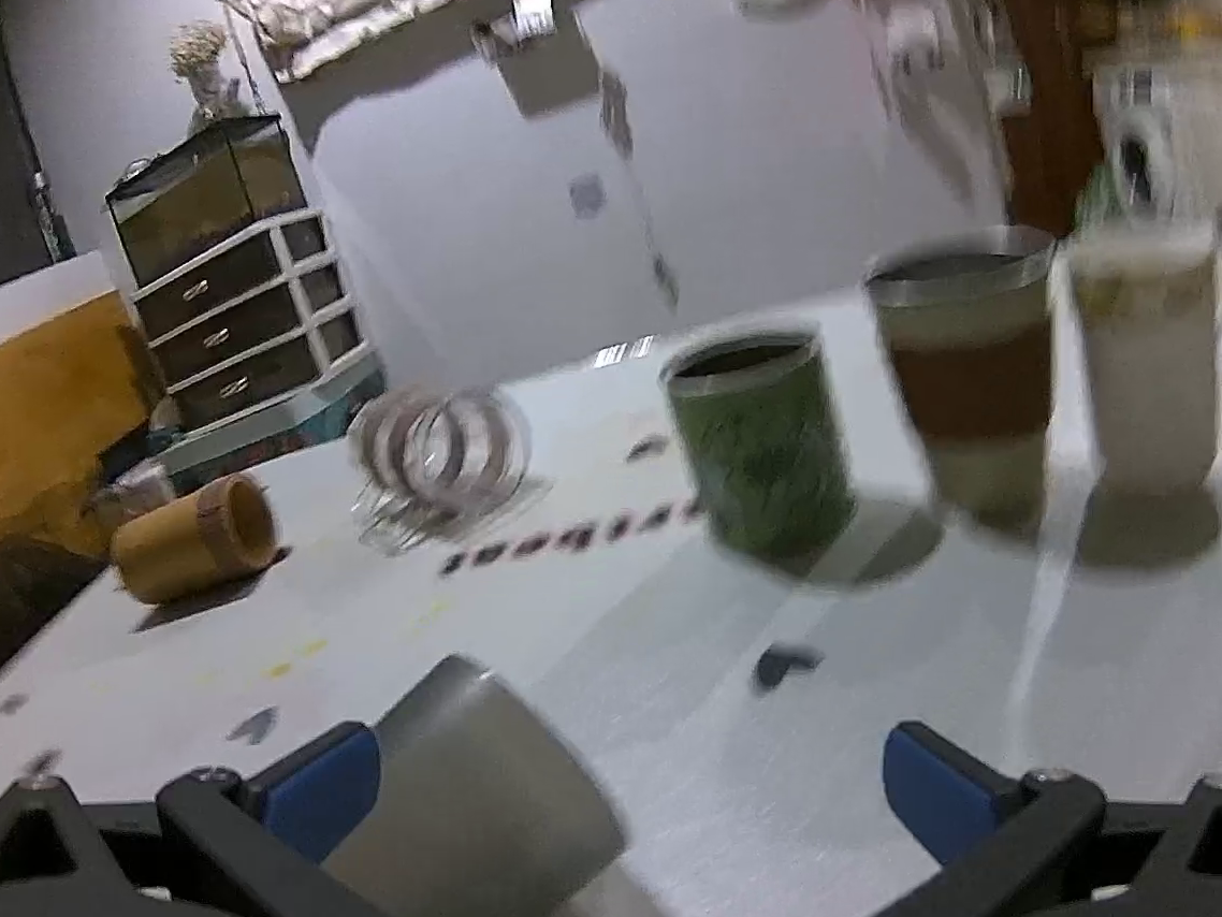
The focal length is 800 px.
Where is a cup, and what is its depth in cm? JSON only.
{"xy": [755, 419], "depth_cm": 31.3}
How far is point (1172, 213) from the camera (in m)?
2.119
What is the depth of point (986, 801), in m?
0.094
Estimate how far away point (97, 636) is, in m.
0.542
